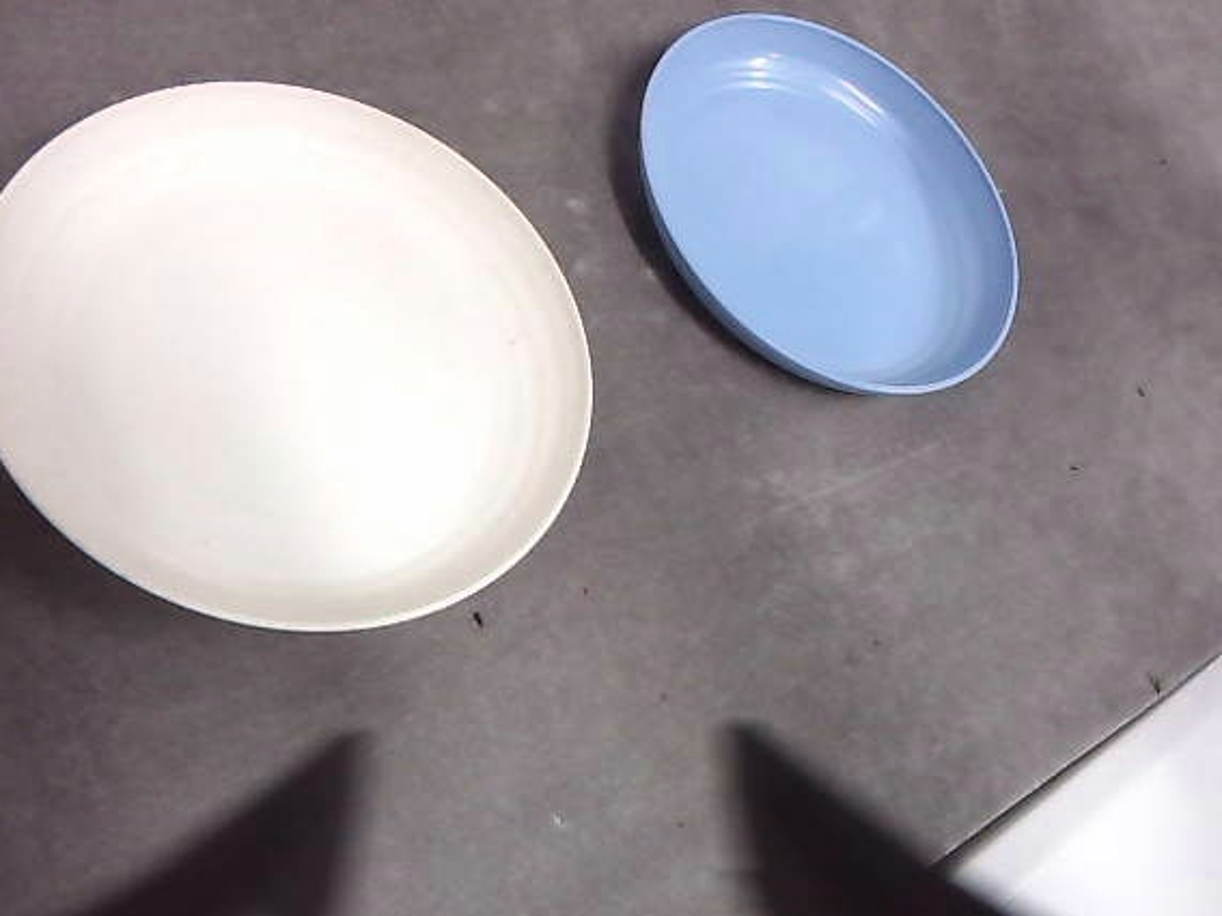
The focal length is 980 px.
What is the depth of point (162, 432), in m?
0.32
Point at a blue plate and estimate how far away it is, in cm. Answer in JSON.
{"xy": [830, 201], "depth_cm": 47.8}
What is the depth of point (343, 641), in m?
0.32
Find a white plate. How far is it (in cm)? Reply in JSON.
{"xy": [272, 356], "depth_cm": 34.3}
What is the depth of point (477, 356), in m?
0.37
